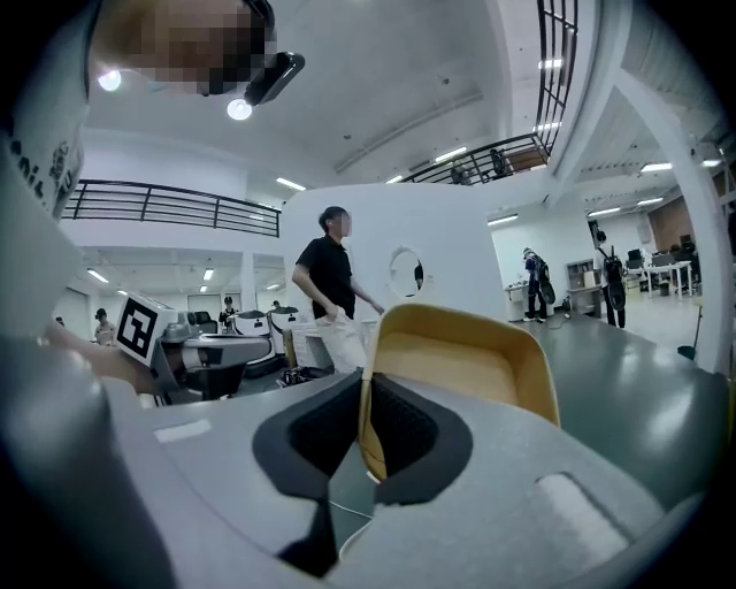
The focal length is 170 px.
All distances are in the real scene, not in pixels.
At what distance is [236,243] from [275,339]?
2.114 meters

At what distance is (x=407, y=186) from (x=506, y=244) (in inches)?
111.51

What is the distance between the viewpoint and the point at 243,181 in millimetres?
3364

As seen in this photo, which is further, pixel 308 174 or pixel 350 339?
pixel 308 174

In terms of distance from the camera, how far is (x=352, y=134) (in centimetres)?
426.6

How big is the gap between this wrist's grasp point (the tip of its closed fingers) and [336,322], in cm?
97.5

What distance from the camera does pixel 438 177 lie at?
3.589 metres

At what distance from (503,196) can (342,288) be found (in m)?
3.456

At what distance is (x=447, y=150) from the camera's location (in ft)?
15.505

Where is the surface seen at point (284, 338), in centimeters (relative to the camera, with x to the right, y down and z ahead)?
(-135.5, 84.5, 265.9)

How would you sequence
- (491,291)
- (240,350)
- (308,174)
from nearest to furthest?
(240,350) < (491,291) < (308,174)

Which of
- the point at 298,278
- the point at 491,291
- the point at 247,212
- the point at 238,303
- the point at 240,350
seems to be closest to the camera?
the point at 240,350

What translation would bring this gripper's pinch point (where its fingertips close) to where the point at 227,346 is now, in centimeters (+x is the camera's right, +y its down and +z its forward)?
(-14.6, 1.2, 4.8)

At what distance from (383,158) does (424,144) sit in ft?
4.825

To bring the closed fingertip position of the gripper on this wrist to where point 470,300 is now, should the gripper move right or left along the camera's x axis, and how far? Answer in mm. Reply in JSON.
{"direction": "right", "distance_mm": 1096}

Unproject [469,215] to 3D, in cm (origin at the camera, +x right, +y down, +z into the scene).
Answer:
(111.1, -77.6, 163.1)

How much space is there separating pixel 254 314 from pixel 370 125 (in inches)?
226.79

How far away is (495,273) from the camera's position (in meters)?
1.517

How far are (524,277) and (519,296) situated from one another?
492mm

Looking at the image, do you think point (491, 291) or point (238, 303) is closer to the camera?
point (491, 291)

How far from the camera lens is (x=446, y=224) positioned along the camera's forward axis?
5.794 ft

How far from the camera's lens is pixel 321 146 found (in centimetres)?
460.3

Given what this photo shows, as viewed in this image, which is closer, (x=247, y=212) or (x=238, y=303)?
(x=247, y=212)

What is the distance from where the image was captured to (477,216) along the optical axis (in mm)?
1588

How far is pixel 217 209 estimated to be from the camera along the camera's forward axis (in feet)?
9.130

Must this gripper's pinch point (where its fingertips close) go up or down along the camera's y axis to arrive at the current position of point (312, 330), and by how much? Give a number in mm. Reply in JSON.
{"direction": "down", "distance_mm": 537}

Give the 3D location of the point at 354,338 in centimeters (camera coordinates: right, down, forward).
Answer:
(-7.4, 32.3, 107.2)
